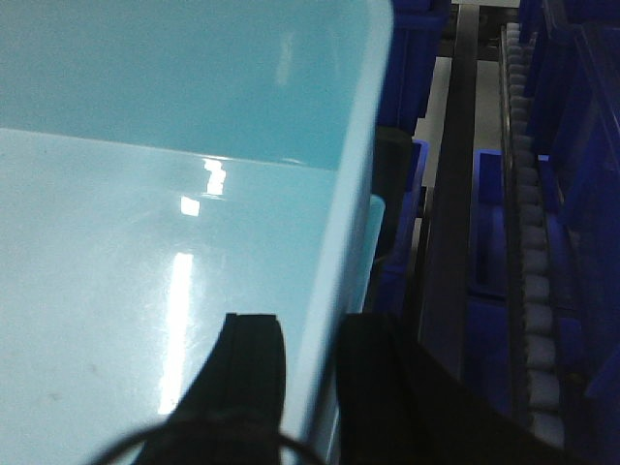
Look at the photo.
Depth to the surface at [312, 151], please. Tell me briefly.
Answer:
Roughly 9.7 inches from the viewpoint.
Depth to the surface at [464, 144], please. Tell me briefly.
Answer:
Roughly 23.5 inches from the viewpoint.
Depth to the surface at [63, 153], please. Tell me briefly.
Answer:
Roughly 8.7 inches from the viewpoint.
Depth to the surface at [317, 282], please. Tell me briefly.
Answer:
Roughly 4.3 inches from the viewpoint.
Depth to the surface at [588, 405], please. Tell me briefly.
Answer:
Roughly 15.1 inches from the viewpoint.
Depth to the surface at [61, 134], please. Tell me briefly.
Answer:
Roughly 8.8 inches from the viewpoint.
